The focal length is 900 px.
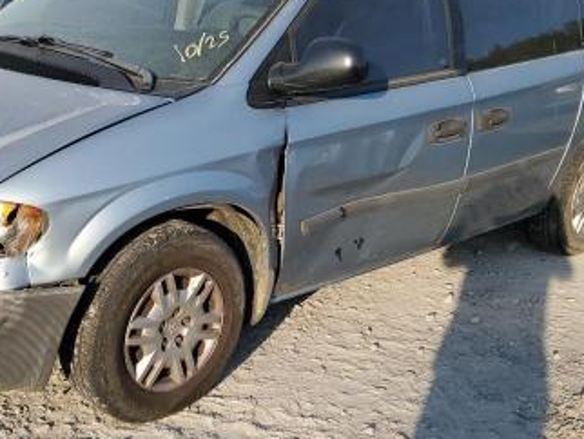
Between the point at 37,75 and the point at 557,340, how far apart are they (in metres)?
2.75

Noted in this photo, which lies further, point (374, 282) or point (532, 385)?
point (374, 282)

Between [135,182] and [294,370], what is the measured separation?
130 centimetres

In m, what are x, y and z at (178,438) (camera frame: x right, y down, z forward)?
(-0.42, 0.81, 3.34)

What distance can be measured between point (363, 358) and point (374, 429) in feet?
1.93

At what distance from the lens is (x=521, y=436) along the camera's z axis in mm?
3603

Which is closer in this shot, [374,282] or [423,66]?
[423,66]

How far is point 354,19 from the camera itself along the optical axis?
379 centimetres

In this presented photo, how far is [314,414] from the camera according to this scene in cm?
359

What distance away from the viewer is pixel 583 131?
5278mm

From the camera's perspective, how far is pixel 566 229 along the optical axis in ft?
17.9

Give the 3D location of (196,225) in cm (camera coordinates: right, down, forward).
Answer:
(-35, 2, 330)

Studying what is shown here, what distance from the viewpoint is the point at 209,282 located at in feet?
11.1

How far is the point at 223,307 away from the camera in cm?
346

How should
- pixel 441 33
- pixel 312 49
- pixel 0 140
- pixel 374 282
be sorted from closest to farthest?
pixel 0 140, pixel 312 49, pixel 441 33, pixel 374 282

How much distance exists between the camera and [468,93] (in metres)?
4.23

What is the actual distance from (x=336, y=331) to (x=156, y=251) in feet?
4.72

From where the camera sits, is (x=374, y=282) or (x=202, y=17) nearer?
(x=202, y=17)

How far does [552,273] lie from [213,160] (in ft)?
9.28

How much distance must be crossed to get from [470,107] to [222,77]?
4.57 ft

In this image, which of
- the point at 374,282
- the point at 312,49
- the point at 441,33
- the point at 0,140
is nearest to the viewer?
the point at 0,140

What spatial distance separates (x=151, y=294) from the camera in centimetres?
320

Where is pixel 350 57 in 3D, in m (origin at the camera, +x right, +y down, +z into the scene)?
(0.22, -0.61, 3.41)
